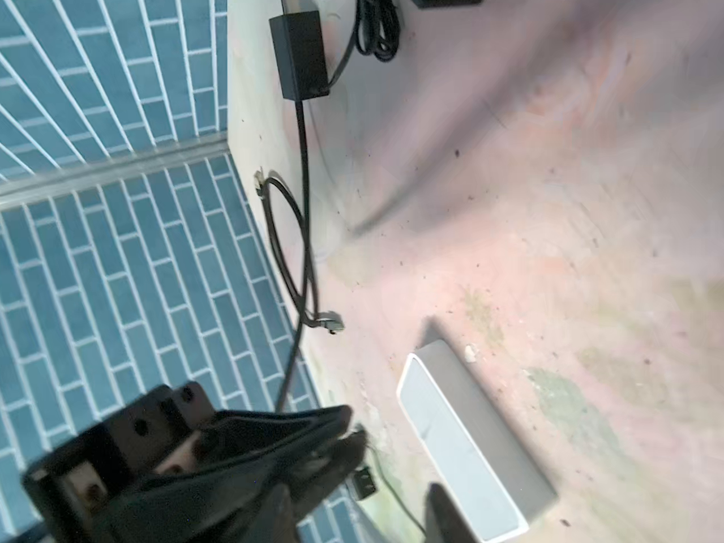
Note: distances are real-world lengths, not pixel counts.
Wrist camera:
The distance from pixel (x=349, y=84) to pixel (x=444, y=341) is 0.17 m.
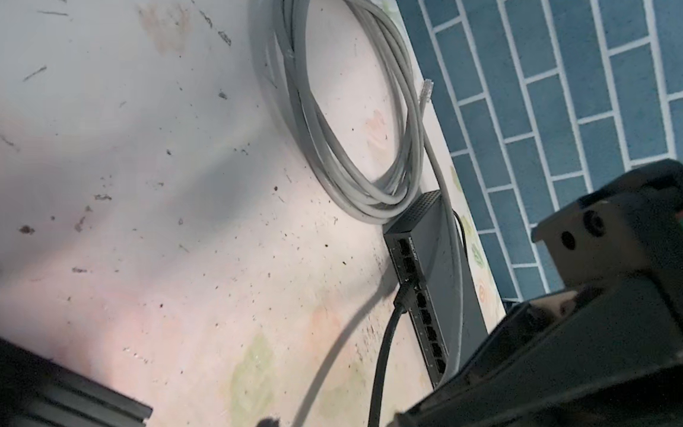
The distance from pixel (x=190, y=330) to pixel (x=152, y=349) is 0.02 m.
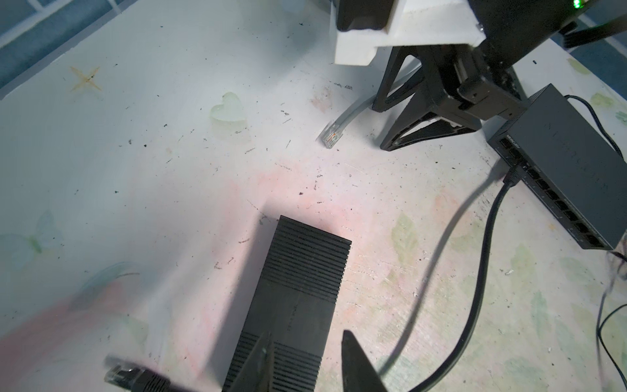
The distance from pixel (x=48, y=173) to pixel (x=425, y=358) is 0.38 m.
